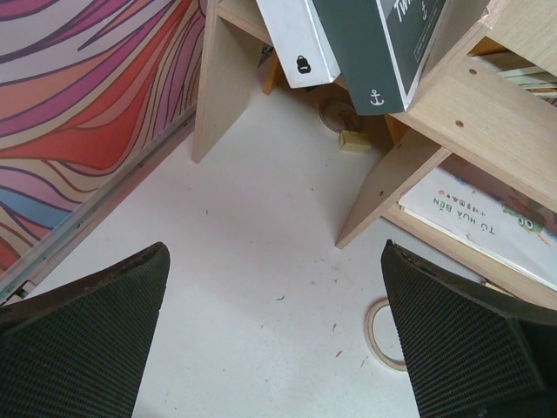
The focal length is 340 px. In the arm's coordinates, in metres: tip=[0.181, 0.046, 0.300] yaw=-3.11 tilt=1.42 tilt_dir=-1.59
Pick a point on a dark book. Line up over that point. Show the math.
Dark book: at (381, 39)
Where the gripper would land: (206, 349)
Offset right in the picture: about 0.065 m
Offset up in the picture: about 0.145 m
Picture right, in the arm's axes = (cos(yaw), sin(yaw)) = (cos(-3.11), sin(-3.11)) = (-1.000, -0.032)
Picture up, in the arm's axes = (-sin(yaw), cos(yaw)) = (0.032, -1.000)
Move = offset right * picture right + offset up * picture up = 0.065 * (-1.000, -0.032) + 0.145 * (0.032, -1.000) = (-0.060, -0.147) m
Target = tip + move = (0.181, 0.046) + (-0.060, -0.147) = (0.121, -0.101) m
Distance to move = sqrt((-0.060)^2 + (-0.147)^2) = 0.159 m
Lined up to begin with (within 0.02 m)? 0.159 >= 0.02, so no
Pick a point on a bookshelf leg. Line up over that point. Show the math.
Bookshelf leg: at (416, 154)
Where the gripper would land: (206, 349)
Offset right in the picture: about 0.189 m
Offset up in the picture: about 0.178 m
Picture right, in the arm's axes = (cos(yaw), sin(yaw)) = (cos(-3.11), sin(-3.11)) = (-1.000, -0.032)
Picture up, in the arm's axes = (-sin(yaw), cos(yaw)) = (0.032, -1.000)
Move = offset right * picture right + offset up * picture up = 0.189 * (-1.000, -0.032) + 0.178 * (0.032, -1.000) = (-0.183, -0.184) m
Target = tip + move = (0.181, 0.046) + (-0.183, -0.184) = (-0.002, -0.138) m
Distance to move = sqrt((-0.183)^2 + (-0.184)^2) = 0.260 m
Lined up to begin with (within 0.02 m)? 0.260 >= 0.02, so no
